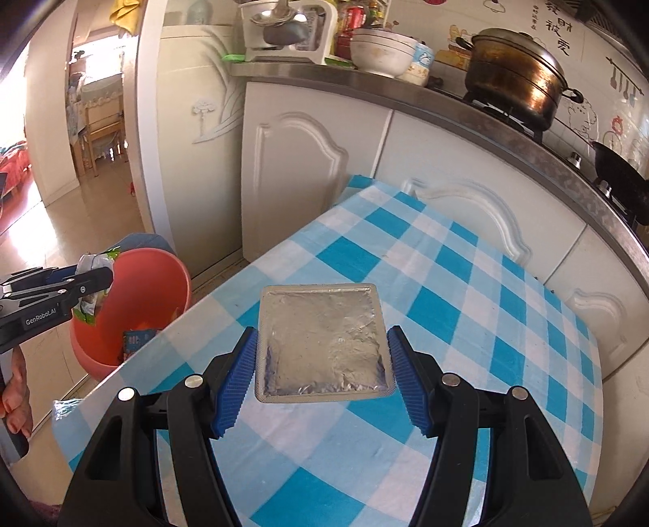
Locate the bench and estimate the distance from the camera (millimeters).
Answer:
[466, 324], 242 millimeters

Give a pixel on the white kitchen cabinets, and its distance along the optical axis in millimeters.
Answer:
(299, 178), 570 millimeters

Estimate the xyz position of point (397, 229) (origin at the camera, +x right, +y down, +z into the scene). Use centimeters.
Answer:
(10.2, -5.6, 34.4)

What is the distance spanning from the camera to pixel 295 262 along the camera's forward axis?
0.257 m

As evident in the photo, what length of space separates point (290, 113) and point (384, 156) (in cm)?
24.3

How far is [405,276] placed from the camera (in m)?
0.277

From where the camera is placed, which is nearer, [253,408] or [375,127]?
[253,408]

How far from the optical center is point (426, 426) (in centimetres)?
6.1

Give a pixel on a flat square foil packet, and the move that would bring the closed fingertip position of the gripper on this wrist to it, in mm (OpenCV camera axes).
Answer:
[322, 344], offset (-3, 0, -12)

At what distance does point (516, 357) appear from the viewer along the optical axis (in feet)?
0.719

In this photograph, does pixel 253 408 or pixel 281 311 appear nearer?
pixel 281 311

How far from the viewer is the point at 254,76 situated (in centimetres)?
45.2

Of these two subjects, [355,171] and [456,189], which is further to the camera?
[355,171]

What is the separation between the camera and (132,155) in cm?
48.6

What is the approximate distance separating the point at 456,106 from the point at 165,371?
0.479 metres

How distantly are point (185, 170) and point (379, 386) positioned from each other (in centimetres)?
74.2

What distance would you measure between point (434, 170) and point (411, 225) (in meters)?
0.126

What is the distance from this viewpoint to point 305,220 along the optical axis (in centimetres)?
63.4

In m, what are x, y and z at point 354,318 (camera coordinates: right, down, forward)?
(0.015, 0.025, 0.126)

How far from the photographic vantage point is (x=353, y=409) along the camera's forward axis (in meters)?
0.164
